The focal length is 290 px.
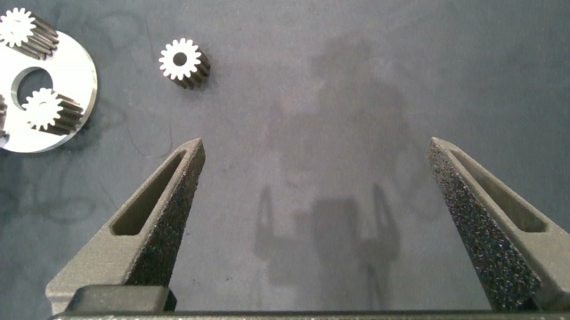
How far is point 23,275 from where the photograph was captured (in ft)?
0.962

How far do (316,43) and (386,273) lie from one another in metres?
0.232

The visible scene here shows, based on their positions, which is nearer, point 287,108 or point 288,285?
point 288,285

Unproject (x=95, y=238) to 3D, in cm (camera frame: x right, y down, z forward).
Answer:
(-5.1, 2.1, 7.6)

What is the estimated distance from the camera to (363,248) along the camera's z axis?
0.265 m

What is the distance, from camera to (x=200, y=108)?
29.6cm

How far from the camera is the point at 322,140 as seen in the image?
280mm

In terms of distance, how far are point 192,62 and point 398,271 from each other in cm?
27.2

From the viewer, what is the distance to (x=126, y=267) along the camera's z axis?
6.9 cm

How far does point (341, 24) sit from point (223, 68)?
129 millimetres

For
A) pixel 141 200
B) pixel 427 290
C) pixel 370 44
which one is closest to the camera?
pixel 141 200

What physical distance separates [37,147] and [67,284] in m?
0.317

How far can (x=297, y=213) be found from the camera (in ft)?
0.901

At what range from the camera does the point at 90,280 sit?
0.217 feet

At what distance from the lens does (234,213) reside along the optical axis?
11.03 inches

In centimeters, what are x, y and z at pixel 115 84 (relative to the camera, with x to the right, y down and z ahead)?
(-18.7, -8.2, 30.9)

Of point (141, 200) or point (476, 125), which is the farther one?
point (476, 125)

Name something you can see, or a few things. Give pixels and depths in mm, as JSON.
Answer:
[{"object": "gear", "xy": [183, 61], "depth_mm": 287}]
